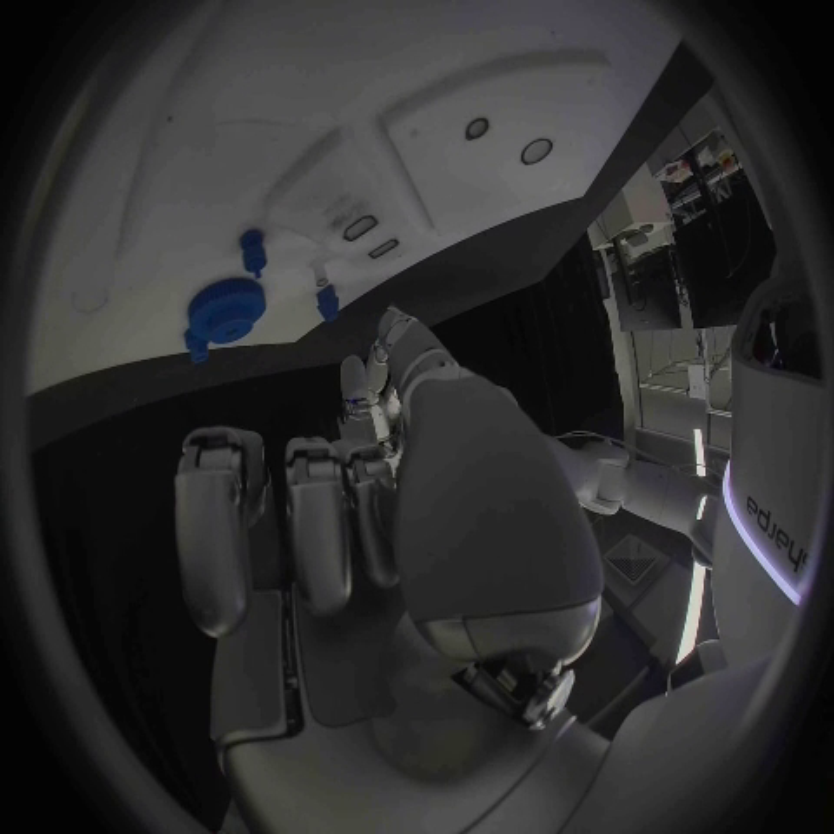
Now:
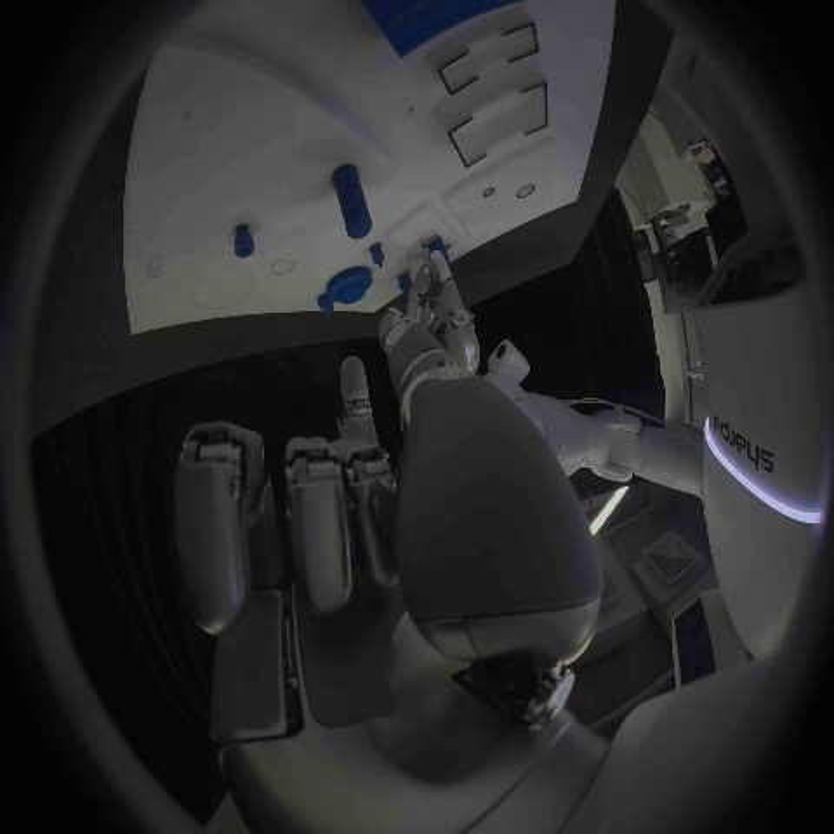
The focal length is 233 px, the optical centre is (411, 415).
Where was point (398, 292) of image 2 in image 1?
[319, 319]
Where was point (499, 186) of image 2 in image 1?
[499, 125]
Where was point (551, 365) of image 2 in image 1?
[509, 388]
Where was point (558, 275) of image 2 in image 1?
[516, 294]
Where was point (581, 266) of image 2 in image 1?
[540, 285]
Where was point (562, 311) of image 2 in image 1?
[520, 332]
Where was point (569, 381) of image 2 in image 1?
[527, 404]
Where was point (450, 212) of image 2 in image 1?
[399, 170]
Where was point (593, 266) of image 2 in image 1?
[553, 285]
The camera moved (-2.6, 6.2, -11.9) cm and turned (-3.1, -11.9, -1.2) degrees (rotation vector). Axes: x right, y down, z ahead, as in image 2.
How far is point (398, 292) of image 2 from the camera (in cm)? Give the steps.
Same point in image 1: (319, 319)
Lens distortion: too large to triangulate
Depth by eye: about 40.2 cm
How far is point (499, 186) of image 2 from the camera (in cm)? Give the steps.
Same point in image 1: (499, 125)
Lens distortion: too large to triangulate
Depth by eye: about 17.8 cm
